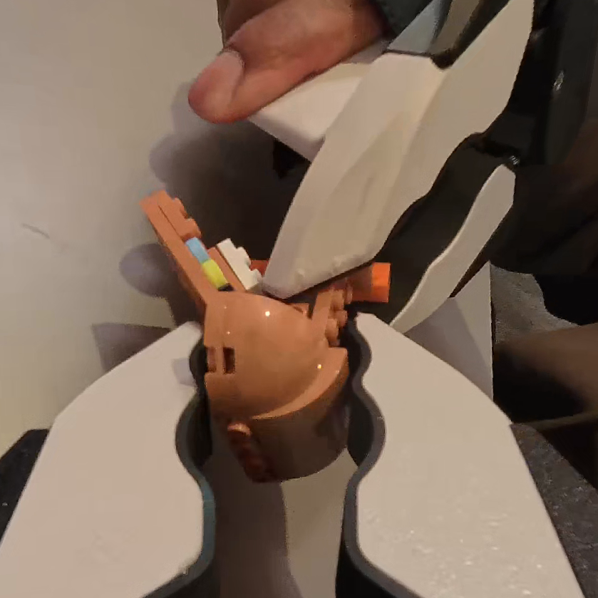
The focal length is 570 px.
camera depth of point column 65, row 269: 17.0cm
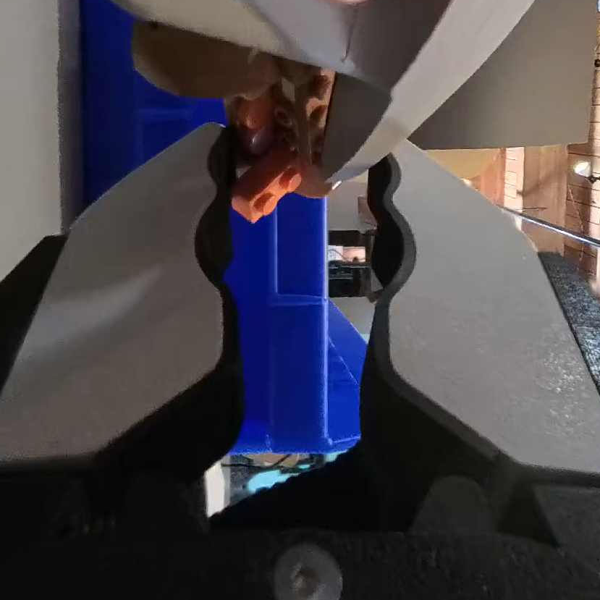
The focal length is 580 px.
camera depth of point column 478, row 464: 7.0cm
